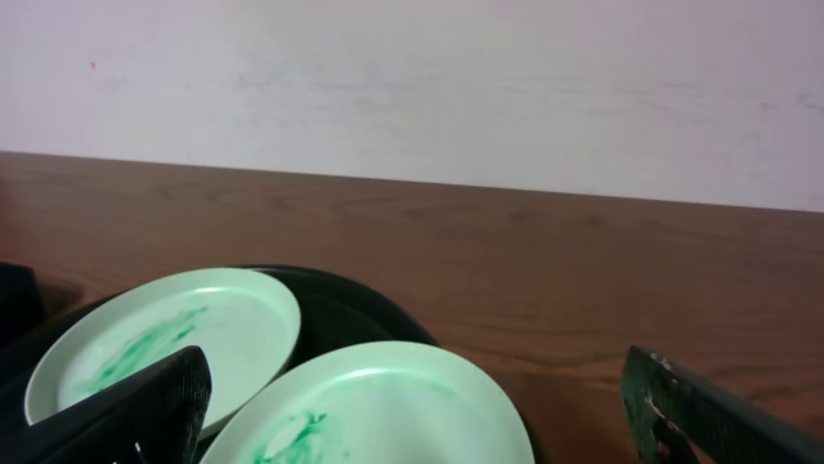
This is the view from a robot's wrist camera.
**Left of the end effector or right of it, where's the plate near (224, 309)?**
Left

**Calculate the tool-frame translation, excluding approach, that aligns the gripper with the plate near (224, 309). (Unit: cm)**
Left 16.3 centimetres; down 14.4 centimetres

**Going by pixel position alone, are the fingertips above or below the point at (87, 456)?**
Above

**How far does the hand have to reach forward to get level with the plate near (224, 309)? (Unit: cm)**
23.0 centimetres

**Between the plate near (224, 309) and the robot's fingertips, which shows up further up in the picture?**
The plate near (224, 309)

